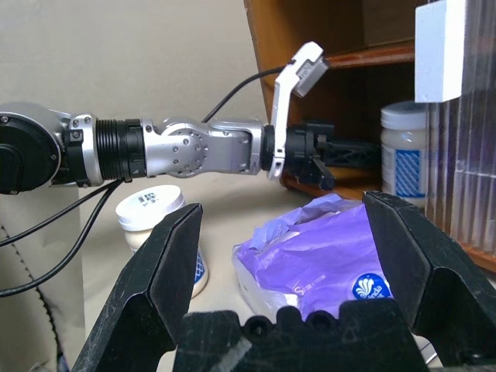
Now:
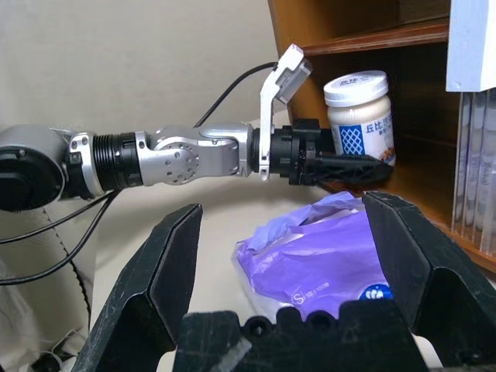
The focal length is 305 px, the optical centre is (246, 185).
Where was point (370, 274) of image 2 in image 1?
[362, 264]
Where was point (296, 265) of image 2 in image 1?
[295, 260]
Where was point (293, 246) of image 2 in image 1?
[291, 242]
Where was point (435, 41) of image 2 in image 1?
[401, 61]
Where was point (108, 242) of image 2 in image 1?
[93, 258]
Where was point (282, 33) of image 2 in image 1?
[263, 52]
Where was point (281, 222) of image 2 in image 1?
[277, 223]
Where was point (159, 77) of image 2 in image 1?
[132, 96]
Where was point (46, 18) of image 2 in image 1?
[14, 35]
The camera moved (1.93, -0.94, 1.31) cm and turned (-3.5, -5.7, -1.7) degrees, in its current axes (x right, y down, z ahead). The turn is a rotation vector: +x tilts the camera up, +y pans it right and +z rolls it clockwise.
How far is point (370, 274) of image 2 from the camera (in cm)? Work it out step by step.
In image 1: (362, 264)
Lens distortion: small
Without the rotation = (362, 264) rotated by (3.5, 5.7, 1.7) degrees = (394, 251)
Shift in x = 394 - 370 = 24 px
Pixels from centre = 394 - 246 = 148 px
Depth = (focal length * move right - pixels from centre * move ahead) / shift = (305 * 1.93 - 148 * 1.31) / 24 = (588.65 - 193.88) / 24 = 394.77 / 24 = 16.4 cm
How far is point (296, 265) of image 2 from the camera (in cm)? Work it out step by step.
In image 1: (295, 260)
Lens distortion: small
Without the rotation = (295, 260) rotated by (3.5, 5.7, 1.7) degrees = (324, 244)
Shift in x = 324 - 296 = 28 px
Pixels from centre = 324 - 246 = 78 px
Depth = (focal length * move right - pixels from centre * move ahead) / shift = (305 * 1.93 - 78 * 1.31) / 28 = (588.65 - 102.18) / 28 = 486.47 / 28 = 17.4 cm
